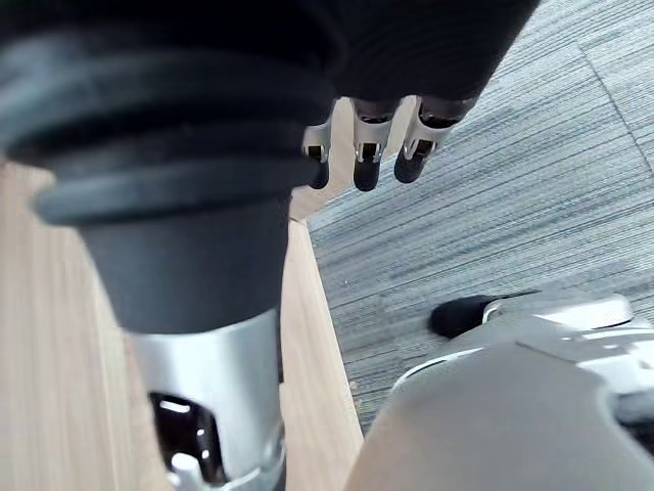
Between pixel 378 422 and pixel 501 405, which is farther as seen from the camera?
pixel 378 422

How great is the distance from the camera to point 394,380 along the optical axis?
593 mm

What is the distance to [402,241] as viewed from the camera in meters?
0.63

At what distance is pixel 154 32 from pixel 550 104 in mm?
732

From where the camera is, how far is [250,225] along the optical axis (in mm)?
62

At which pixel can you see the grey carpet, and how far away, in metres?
(510, 206), 0.560 metres

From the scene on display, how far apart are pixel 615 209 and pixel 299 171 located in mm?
657

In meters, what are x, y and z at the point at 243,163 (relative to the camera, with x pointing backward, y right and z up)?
(-0.057, -0.014, 0.018)

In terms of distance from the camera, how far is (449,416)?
0.314 feet

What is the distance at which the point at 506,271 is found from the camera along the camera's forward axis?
0.54 m

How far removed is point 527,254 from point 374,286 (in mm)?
278

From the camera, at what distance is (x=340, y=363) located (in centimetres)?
63.1

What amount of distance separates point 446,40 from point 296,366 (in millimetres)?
605

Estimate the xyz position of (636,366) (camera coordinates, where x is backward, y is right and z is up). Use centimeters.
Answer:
(-11.4, 12.1, -4.1)

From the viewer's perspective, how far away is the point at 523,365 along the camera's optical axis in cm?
11.8

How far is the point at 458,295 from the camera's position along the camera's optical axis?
0.57m

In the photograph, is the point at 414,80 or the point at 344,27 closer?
the point at 344,27

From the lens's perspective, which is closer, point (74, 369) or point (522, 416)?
point (522, 416)
